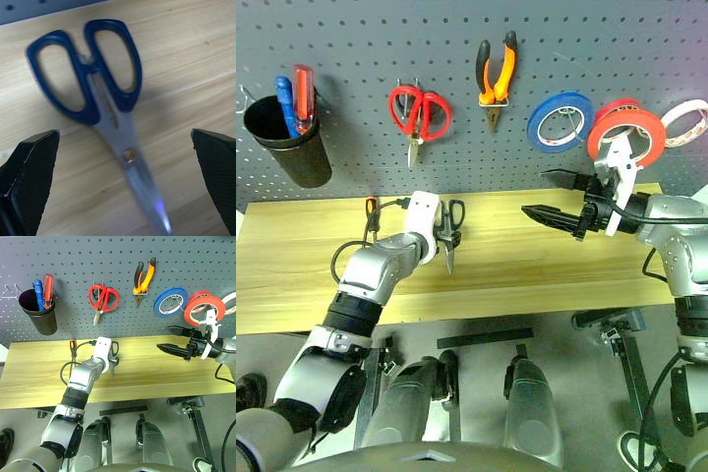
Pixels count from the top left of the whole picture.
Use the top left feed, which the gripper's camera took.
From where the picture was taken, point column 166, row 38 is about 17.6 centimeters away.
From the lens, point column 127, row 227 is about 13.1 centimeters away.
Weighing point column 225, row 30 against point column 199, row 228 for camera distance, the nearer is point column 199, row 228.
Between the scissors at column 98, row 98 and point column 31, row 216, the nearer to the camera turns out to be point column 31, row 216.
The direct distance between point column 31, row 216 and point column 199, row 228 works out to 12.3 centimeters.
